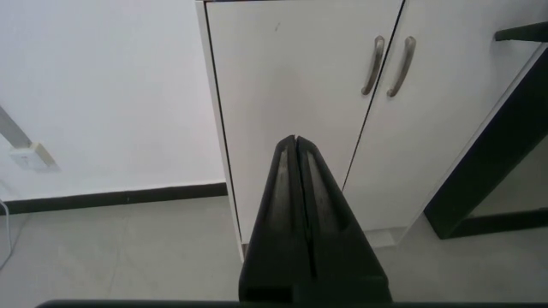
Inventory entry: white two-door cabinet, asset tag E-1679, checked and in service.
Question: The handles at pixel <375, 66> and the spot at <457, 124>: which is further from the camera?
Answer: the spot at <457, 124>

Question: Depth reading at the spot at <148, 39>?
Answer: 58.7 centimeters

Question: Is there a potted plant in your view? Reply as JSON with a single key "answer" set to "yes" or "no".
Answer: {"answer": "no"}

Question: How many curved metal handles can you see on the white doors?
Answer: There are two curved handles on the white doors.

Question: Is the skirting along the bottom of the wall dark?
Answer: Yes, it's dark.

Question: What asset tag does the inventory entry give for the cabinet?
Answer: E-1679

